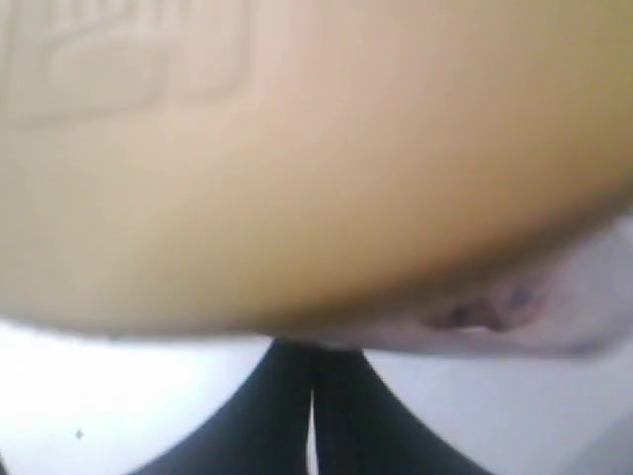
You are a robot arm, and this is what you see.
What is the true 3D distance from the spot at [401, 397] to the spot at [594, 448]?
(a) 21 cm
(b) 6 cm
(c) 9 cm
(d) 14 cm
b

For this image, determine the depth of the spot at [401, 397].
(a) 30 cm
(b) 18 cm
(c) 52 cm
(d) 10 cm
b

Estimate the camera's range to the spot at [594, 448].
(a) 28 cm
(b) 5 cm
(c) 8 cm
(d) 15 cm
d

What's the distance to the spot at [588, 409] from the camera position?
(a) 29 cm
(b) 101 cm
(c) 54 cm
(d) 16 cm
d

